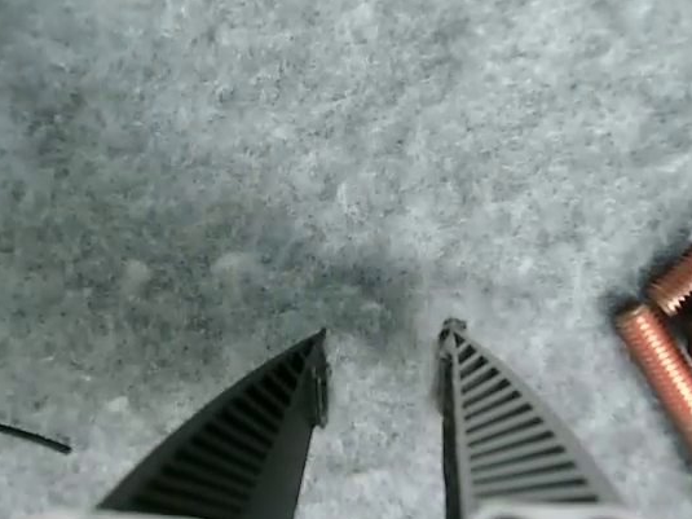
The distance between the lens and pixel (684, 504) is 5.3 in.
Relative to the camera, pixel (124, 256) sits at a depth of 5.6 in.
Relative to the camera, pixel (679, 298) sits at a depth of 5.0 in.
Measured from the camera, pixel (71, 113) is 5.6 in away.
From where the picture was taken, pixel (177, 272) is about 5.6 in away.
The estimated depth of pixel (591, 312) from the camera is 5.3 in.
